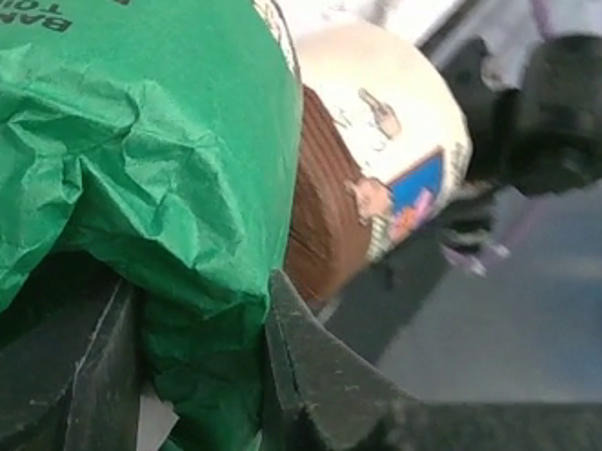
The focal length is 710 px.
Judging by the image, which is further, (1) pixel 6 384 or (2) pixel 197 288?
(2) pixel 197 288

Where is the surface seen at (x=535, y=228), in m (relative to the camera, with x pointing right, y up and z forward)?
(0.200, -0.002, 0.631)

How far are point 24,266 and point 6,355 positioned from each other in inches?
0.50

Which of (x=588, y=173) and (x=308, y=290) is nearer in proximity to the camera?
(x=308, y=290)

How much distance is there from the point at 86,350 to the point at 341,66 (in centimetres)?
26.1

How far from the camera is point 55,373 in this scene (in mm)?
81

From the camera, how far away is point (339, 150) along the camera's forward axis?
1.018ft

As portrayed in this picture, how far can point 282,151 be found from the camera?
0.462 feet

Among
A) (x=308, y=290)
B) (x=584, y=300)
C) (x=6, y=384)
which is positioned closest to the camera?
(x=6, y=384)

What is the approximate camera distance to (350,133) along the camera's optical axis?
1.037 ft

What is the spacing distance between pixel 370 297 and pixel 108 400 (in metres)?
0.406

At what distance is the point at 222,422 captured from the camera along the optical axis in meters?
0.127

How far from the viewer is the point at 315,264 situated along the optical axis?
318mm

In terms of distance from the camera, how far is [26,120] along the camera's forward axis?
0.092 meters

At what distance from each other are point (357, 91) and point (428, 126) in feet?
0.145

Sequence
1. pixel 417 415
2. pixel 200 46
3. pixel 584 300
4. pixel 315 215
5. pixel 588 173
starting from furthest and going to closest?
pixel 584 300
pixel 588 173
pixel 315 215
pixel 200 46
pixel 417 415

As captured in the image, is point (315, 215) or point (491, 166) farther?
point (491, 166)

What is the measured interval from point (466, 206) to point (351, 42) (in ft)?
0.684

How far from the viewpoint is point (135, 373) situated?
0.087 m

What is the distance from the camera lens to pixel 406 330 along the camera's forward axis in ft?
1.652

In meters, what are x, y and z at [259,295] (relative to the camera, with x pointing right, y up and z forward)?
(-0.006, -0.011, 0.109)

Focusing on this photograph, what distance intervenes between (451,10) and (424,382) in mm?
280

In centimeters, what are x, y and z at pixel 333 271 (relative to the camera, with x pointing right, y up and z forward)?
(1.4, -2.0, 31.7)
